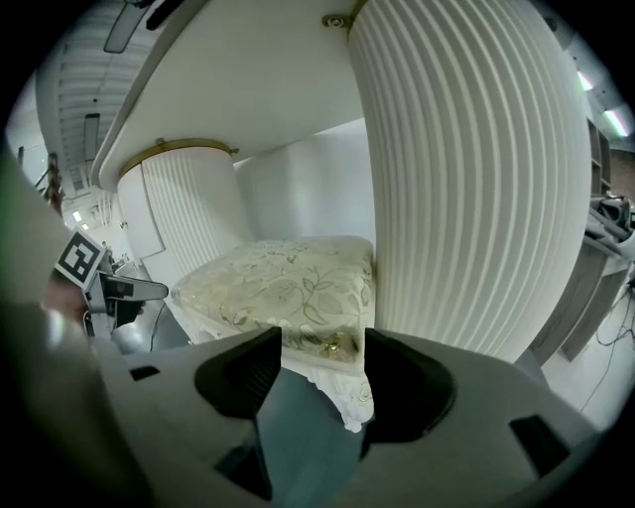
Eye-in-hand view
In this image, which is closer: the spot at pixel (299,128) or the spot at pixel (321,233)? The spot at pixel (299,128), it seems.
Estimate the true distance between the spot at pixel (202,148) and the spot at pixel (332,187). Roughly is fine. Estimated: 426 millimetres.
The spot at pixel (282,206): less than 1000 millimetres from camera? yes
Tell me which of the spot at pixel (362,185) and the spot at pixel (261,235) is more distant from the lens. The spot at pixel (261,235), by depth.
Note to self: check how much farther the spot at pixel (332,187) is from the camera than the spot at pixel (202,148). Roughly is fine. Close to 231 millimetres.
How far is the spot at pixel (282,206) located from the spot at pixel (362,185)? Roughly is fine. Around 337 millimetres.
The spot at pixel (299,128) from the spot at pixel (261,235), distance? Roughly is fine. About 417 millimetres.
